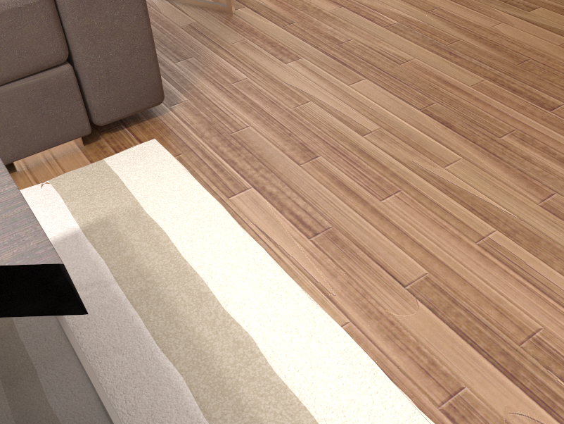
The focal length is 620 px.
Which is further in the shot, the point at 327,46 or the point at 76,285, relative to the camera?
the point at 327,46

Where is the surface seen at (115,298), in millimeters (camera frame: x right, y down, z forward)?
(-410, 213, 1568)

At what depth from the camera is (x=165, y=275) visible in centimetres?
161

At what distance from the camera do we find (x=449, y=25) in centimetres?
264

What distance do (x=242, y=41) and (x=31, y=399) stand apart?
1.88 m

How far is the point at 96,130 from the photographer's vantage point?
2.16 m

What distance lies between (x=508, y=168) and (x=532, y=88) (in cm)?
51

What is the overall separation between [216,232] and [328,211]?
32 centimetres

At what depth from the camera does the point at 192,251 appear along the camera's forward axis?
1.68 metres

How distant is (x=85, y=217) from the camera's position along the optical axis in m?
1.81

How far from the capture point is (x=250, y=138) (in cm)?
208

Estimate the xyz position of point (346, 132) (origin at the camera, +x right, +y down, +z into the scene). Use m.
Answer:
(0.22, -0.27, 2.08)

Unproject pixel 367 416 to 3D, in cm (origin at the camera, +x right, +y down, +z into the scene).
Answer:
(18, 42, 129)

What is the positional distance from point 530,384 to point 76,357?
3.03ft

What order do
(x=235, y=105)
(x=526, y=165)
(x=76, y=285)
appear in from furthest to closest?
(x=235, y=105), (x=526, y=165), (x=76, y=285)

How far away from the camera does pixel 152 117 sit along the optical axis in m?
2.20

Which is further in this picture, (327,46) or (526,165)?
(327,46)

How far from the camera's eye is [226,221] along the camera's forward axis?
5.76 feet

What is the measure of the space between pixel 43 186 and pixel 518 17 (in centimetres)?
206

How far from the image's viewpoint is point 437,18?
2.70 m

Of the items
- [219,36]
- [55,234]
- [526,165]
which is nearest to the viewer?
[55,234]

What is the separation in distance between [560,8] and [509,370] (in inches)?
78.9
